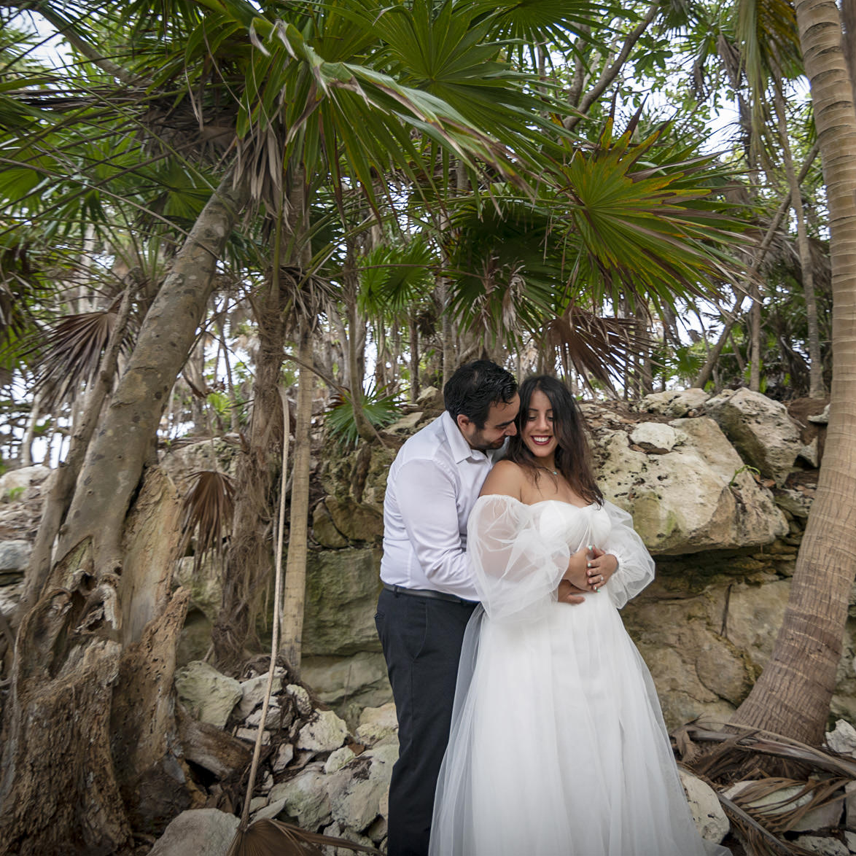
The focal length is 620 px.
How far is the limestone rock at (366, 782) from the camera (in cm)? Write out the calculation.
Edges: (380, 745), (358, 832)
Real size ≈ 38.7 cm
Size in the image = √((380 - 358)² + (832 - 745)²) = 90 px
Distance from the camera = focal length × real size / size in the image = 620 × 38.7 / 90 = 266.6 cm
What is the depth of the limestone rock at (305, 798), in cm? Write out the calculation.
Edges: (283, 817), (329, 789)
Real size ≈ 23.8 cm
Size in the image = √((329 - 283)² + (817 - 789)²) = 54 px
Distance from the camera = focal length × real size / size in the image = 620 × 23.8 / 54 = 273.3 cm
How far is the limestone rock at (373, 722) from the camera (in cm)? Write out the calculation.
Edges: (370, 707), (370, 747)
Real size ≈ 23.4 cm
Size in the image = 747 - 707 = 40 px
Distance from the camera = focal length × real size / size in the image = 620 × 23.4 / 40 = 362.7 cm
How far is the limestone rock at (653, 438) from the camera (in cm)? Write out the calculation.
Edges: (629, 434), (681, 440)
Real size ≈ 38.7 cm
Size in the image = √((681 - 629)² + (440 - 434)²) = 52 px
Distance from the camera = focal length × real size / size in the image = 620 × 38.7 / 52 = 461.4 cm
